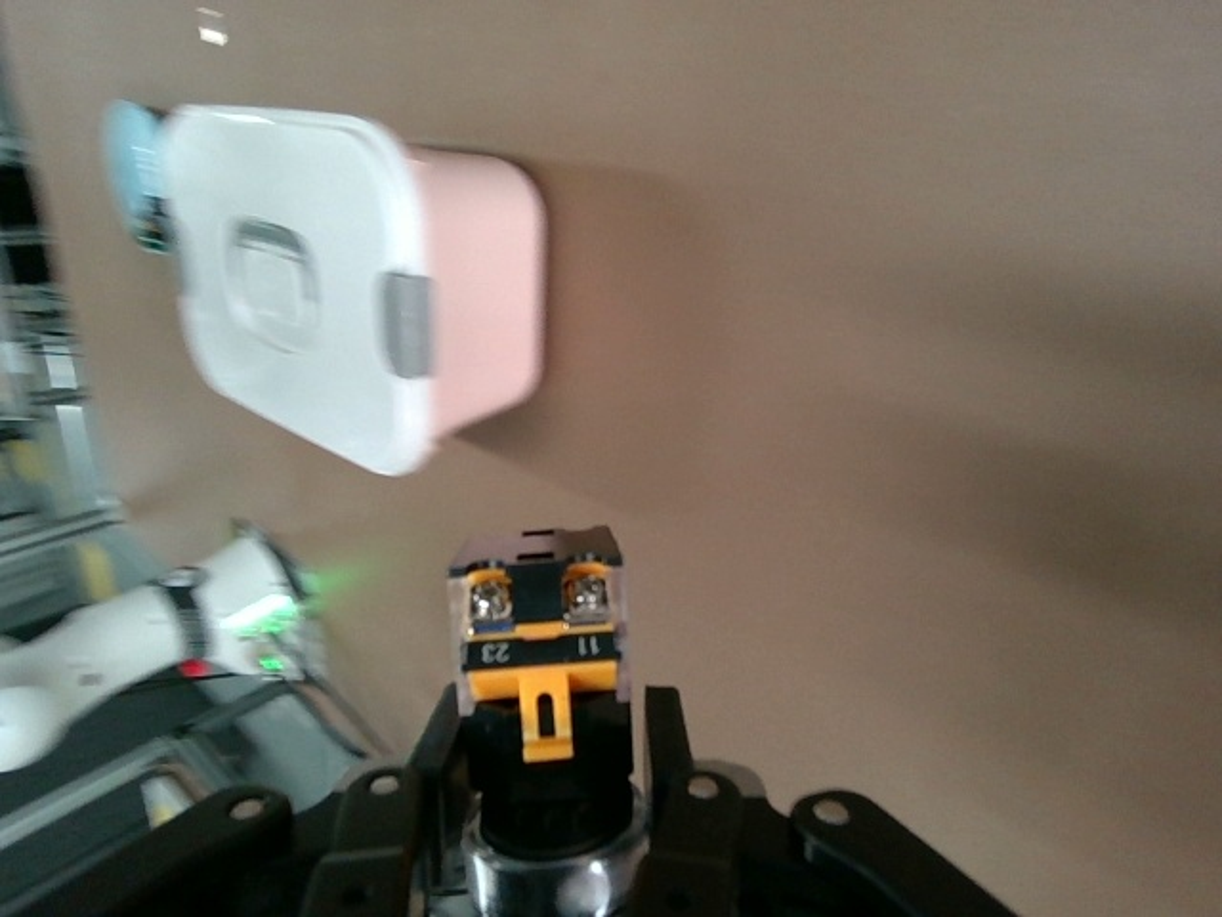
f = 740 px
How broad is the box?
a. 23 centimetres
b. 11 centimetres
a
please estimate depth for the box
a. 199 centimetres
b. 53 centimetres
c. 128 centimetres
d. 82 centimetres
b
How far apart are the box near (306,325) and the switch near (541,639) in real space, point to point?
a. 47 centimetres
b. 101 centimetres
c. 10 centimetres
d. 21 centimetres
a
